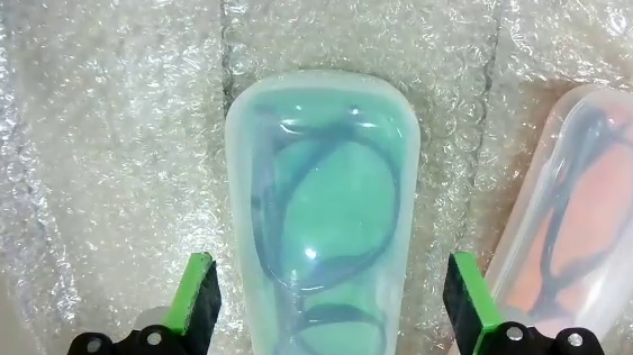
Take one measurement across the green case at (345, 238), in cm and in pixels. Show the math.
Actual span ≈ 6.4 cm
Edge pixels: (236, 238), (409, 238)
Apparent span = 409 - 236 = 173 px
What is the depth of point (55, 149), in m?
0.146
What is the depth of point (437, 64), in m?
0.126
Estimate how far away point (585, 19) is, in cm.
11.4
